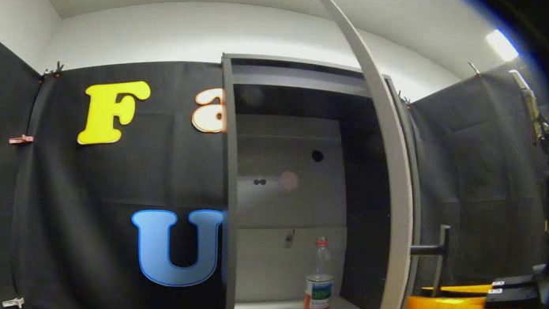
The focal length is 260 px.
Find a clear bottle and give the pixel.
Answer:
(318, 279)

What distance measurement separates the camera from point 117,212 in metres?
0.713

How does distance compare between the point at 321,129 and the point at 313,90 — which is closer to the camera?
the point at 313,90

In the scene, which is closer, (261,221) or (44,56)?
(261,221)

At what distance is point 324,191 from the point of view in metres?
0.765

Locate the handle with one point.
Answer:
(434,247)

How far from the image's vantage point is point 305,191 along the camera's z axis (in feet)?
2.459

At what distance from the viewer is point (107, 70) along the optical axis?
890 millimetres

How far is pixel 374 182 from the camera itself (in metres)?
0.623

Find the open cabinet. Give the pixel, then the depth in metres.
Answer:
[286,156], 0.772 metres

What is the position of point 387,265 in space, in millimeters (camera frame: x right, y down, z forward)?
(287, 259, 503)

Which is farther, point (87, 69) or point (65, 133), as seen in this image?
point (87, 69)

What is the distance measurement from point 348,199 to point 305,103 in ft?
1.120

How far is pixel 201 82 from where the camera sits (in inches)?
39.32

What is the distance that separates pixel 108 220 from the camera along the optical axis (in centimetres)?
69.5

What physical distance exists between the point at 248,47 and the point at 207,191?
821 mm

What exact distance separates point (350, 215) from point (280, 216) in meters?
0.221

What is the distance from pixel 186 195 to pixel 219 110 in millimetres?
400

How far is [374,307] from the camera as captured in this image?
0.491 m

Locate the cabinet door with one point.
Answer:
[399,196]

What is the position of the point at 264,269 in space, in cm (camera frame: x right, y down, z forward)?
(-1.3, 36.0, 64.8)
